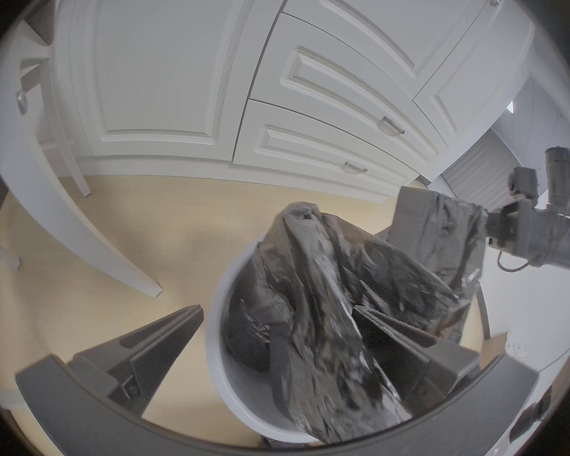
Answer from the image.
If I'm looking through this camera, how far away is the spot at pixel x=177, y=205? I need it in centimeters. Around 38.7 cm.
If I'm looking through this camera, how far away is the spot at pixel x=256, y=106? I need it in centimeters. Around 30.2 cm.
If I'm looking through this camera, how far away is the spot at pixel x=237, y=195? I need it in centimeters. Around 48.1 cm.
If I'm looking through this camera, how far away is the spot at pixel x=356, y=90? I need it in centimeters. Around 29.2 cm.
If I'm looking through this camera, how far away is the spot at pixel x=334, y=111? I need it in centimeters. Around 33.9 cm.
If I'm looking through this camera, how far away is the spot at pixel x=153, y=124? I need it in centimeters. Around 26.2 cm.
